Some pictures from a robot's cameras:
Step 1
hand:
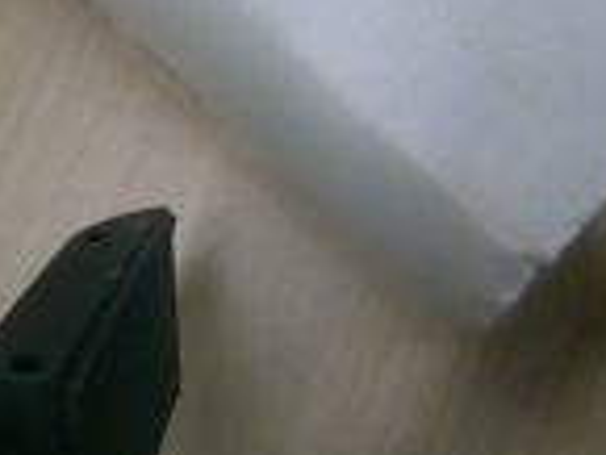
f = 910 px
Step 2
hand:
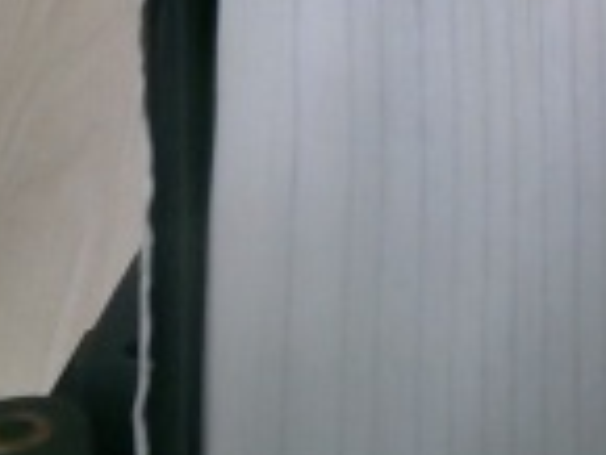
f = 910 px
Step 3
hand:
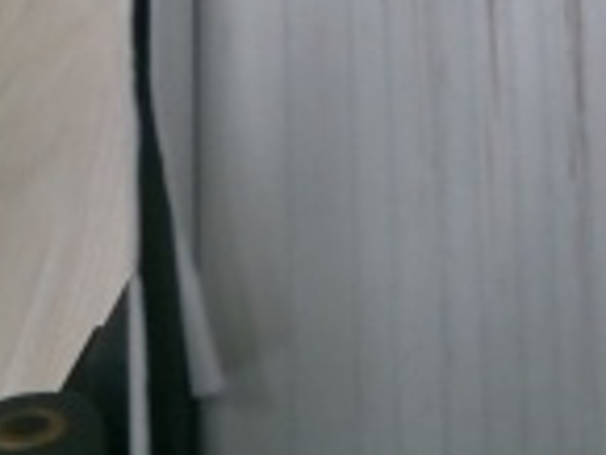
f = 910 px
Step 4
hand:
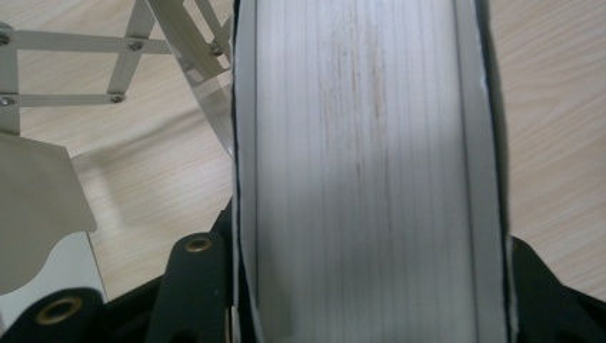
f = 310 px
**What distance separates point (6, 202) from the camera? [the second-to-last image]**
around 26.3 centimeters

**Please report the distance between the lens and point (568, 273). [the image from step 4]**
around 28.3 centimeters

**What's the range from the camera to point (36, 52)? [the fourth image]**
around 28.0 centimeters

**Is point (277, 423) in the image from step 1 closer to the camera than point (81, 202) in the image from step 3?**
yes

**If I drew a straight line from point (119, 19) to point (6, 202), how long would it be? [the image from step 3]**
around 6.3 centimeters

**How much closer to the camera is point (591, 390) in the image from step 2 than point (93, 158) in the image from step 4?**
20.5 centimeters

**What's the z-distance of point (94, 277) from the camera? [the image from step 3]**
around 25.9 centimeters

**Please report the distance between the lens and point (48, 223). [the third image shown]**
around 26.2 centimeters

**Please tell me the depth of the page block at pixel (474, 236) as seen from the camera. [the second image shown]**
around 7.1 centimeters

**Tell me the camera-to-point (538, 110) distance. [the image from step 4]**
around 29.3 centimeters

